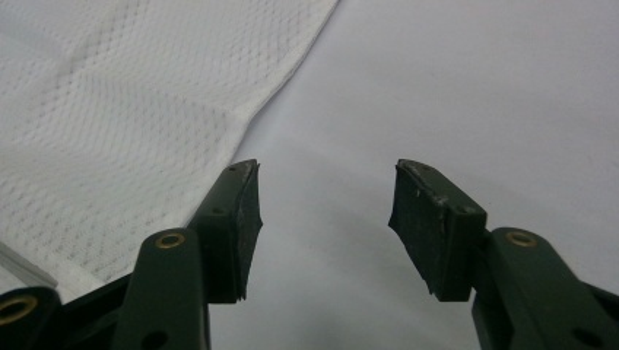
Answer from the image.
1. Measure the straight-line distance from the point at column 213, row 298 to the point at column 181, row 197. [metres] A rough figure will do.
0.09 m
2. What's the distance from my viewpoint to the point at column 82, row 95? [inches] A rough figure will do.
8 in
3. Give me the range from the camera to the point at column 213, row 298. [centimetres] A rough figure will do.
7 cm
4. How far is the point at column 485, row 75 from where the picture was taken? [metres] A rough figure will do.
0.16 m
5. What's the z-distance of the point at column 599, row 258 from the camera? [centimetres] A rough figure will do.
12 cm
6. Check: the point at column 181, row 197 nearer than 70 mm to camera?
no
